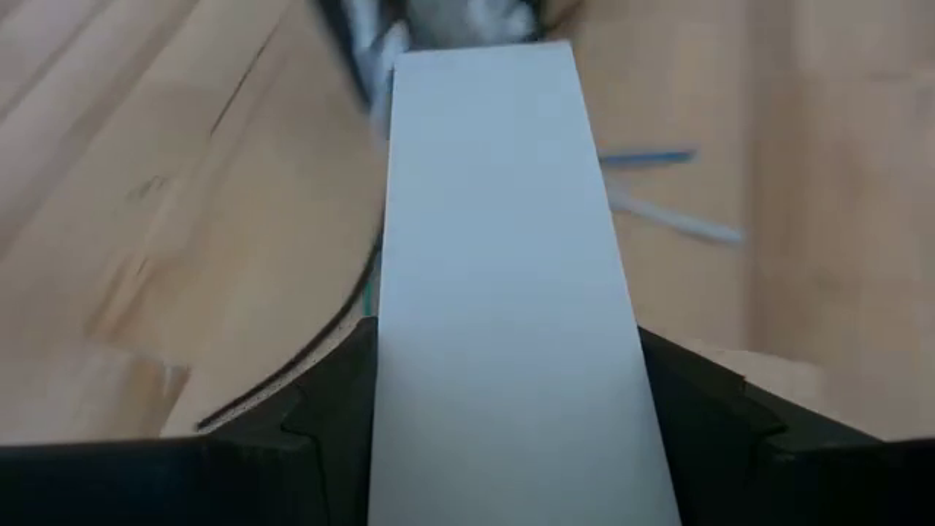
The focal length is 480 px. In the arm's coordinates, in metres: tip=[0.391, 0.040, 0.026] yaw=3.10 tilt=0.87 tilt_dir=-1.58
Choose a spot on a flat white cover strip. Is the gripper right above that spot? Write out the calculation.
Flat white cover strip: at (503, 278)
Spot straight below the gripper: (511, 345)
Error right in the image ≈ -0.002 m
Error up in the image ≈ 0.007 m
Image right, in the arm's axes = (cos(yaw), sin(yaw)) = (cos(3.10), sin(3.10)) = (-0.999, 0.042)
Image up, in the arm's axes = (-sin(yaw), cos(yaw)) = (-0.042, -0.999)
Move = error right × image right + error up × image up = -0.002 × (-0.999, 0.042) + 0.007 × (-0.042, -0.999) = (0.002, -0.007) m
Target = tip + move = (0.391, 0.040) + (0.002, -0.007) = (0.393, 0.033) m
Distance to move = √(0.002² + (-0.007)²) = 0.007 m
Lined up (within 0.02 m)? 0.007 < 0.02, so yes
